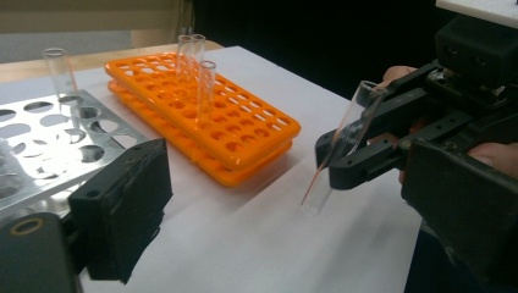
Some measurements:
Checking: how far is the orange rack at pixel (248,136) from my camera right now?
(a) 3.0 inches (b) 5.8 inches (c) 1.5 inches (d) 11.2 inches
(d)
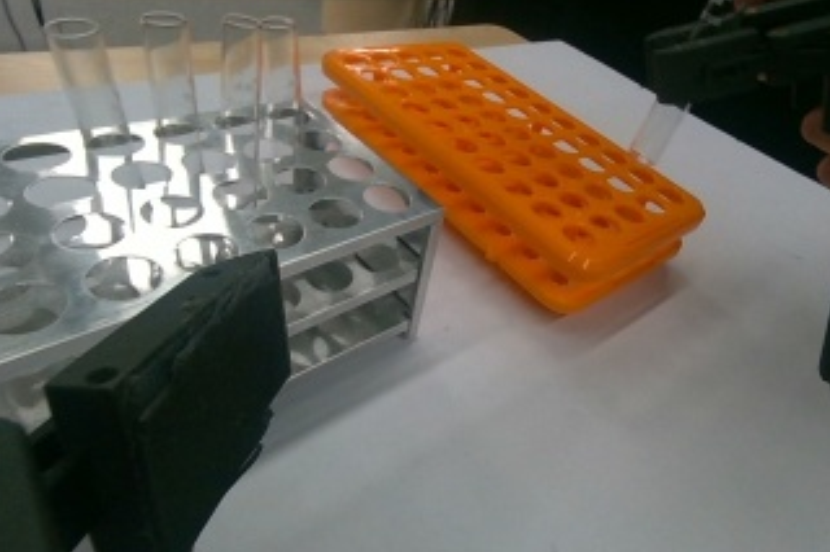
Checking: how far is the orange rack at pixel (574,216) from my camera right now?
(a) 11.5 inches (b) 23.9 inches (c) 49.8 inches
(a)
